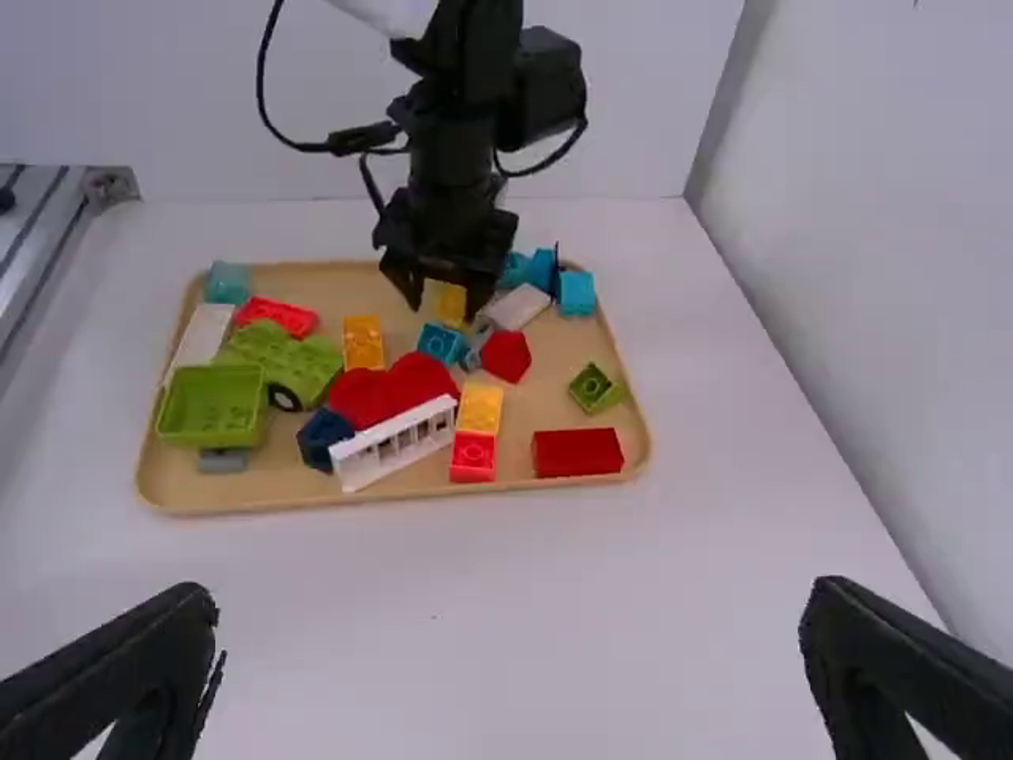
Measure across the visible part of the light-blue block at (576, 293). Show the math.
Real span ≈ 4.0 cm
Opposite edges: (576, 273), (576, 315)
Span in pixels = 315 - 273 = 42 px
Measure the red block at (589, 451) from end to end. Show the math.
Real span ≈ 6.8 cm
Opposite edges: (532, 455), (621, 450)
Span in pixels = sqrt((621 - 532)^2 + (455 - 450)^2) = 89 px
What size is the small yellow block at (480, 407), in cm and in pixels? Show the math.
Real span ≈ 3.1 cm
Opposite edges: (461, 405), (500, 411)
Span in pixels = sqrt((500 - 461)^2 + (411 - 405)^2) = 39 px
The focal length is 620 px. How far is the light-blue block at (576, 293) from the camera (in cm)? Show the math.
Depth = focal length * real span / span in pixels = 620 * 4.0 / 42 = 59.0 cm
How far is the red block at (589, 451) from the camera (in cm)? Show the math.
Depth = focal length * real span / span in pixels = 620 * 6.8 / 89 = 47.4 cm
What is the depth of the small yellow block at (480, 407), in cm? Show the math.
Depth = focal length * real span / span in pixels = 620 * 3.1 / 39 = 49.3 cm
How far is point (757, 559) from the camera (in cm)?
44.5
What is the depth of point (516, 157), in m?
0.70
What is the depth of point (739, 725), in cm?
36.8
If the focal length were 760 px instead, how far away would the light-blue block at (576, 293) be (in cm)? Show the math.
Depth = focal length * real span / span in pixels = 760 * 4.0 / 42 = 72.4 cm
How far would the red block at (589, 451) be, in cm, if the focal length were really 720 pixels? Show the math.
Depth = focal length * real span / span in pixels = 720 * 6.8 / 89 = 55.0 cm
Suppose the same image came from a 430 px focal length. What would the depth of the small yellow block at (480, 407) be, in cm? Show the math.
Depth = focal length * real span / span in pixels = 430 * 3.1 / 39 = 34.2 cm
